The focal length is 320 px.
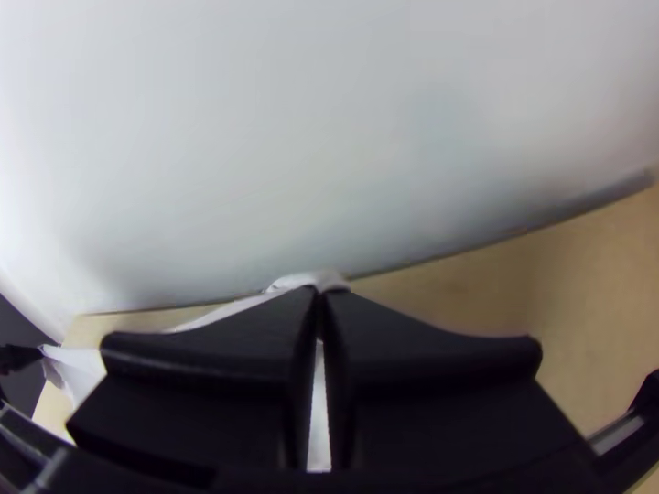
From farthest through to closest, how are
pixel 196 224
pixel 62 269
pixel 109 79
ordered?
pixel 62 269
pixel 196 224
pixel 109 79

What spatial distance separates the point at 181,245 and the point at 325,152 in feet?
0.761

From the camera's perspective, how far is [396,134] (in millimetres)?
249

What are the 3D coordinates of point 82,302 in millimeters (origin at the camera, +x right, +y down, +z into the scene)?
(-571, 151, 563)

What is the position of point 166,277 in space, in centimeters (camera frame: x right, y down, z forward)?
(-24.7, 5.3, 43.3)

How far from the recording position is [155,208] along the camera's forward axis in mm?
334

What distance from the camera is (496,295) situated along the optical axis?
23.9cm

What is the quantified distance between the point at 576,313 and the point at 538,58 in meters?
0.208

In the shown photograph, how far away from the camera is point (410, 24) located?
0.180 meters

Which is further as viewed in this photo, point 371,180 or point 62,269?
point 62,269

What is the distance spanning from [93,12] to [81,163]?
0.193 metres

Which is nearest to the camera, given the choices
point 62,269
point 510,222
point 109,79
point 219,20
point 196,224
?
point 219,20

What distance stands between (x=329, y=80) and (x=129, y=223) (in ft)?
1.042

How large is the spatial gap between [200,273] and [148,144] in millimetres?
199

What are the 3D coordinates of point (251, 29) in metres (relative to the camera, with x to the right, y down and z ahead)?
(-0.059, -0.163, 0.190)

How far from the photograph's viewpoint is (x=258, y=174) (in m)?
0.290

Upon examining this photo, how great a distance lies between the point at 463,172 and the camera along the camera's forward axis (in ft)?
0.881

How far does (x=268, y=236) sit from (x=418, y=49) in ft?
0.804

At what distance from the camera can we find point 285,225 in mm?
334

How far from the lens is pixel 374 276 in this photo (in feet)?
1.044

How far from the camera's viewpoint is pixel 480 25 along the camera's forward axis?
0.562 ft

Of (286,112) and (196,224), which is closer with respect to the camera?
(286,112)
